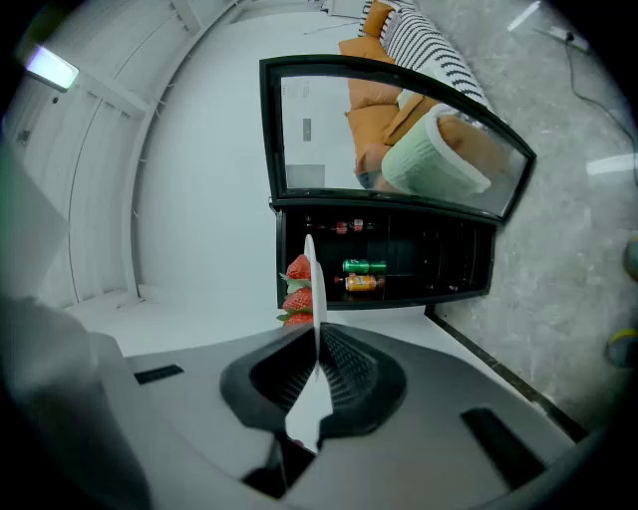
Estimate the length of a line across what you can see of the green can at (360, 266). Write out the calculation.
Real size ~ 20.0 cm
Opposite edges: (343, 266), (386, 266)
Apparent size = 386 - 343 = 43 px
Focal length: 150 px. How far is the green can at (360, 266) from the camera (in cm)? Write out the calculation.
Distance from the camera = focal length * real size / apparent size = 150 * 20.0 / 43 = 69.8 cm
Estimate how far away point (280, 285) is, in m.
0.494
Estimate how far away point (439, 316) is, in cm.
93.3
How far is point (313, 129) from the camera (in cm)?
31.4
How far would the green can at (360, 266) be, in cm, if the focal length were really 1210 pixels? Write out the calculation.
Distance from the camera = focal length * real size / apparent size = 1210 * 20.0 / 43 = 562.8 cm
